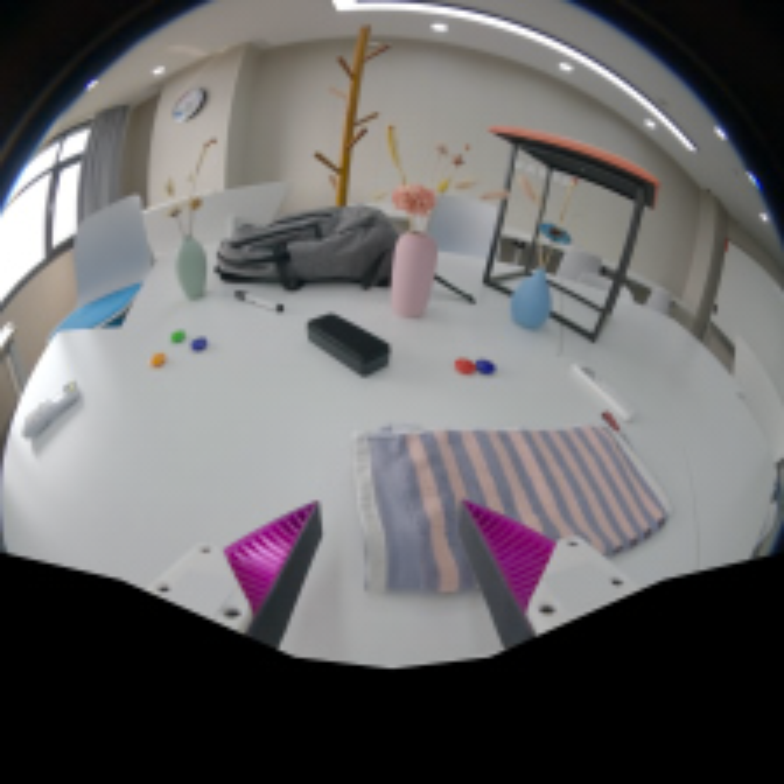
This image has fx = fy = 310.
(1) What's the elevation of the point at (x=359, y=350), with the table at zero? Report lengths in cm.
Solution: Around 2.9 centimeters
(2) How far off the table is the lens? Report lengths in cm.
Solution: Around 23.9 centimeters
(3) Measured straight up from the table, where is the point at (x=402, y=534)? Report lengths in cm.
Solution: Around 2.0 centimeters
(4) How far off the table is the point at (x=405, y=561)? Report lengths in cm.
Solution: Around 2.1 centimeters
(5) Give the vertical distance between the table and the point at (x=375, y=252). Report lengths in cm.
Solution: Around 8.0 centimeters
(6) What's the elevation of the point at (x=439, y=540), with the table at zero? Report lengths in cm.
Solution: Around 1.8 centimeters
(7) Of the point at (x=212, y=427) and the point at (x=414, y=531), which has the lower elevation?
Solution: The point at (x=212, y=427)
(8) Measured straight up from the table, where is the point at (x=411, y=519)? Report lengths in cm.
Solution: Around 1.9 centimeters
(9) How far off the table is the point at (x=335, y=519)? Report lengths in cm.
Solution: Around 0.0 centimeters
